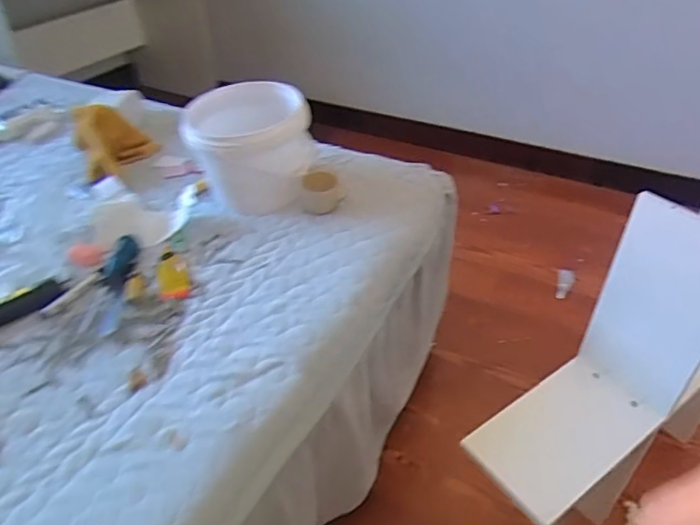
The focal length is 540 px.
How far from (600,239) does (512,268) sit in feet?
0.892

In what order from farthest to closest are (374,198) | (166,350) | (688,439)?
(688,439) > (374,198) > (166,350)

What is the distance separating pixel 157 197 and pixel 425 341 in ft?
1.838

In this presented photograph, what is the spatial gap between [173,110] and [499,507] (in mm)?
1051

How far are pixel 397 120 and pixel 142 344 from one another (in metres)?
1.463

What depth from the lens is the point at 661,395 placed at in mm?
752

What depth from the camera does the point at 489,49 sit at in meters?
1.124

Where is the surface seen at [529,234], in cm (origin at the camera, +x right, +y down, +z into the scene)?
(51.9, -8.2, 156.0)

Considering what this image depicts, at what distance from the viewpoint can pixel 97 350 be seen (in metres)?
0.709

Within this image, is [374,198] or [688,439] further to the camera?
[688,439]

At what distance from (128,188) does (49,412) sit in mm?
466

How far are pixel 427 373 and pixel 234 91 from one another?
69.7cm

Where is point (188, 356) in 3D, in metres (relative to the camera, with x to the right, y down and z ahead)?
(-0.207, 0.120, 0.691)

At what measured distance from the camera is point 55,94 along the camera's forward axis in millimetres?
1247

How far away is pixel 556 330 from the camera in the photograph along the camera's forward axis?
126.1cm

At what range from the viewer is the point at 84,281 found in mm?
805

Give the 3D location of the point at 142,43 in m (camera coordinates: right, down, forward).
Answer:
(-0.868, -0.914, 2.255)

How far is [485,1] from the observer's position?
95.6 cm

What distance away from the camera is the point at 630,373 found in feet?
2.532

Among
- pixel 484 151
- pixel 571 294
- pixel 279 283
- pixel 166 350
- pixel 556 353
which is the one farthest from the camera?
pixel 484 151

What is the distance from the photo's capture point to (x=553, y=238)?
1536 millimetres

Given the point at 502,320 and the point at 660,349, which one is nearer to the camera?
the point at 660,349

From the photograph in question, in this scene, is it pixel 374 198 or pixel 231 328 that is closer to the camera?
pixel 231 328
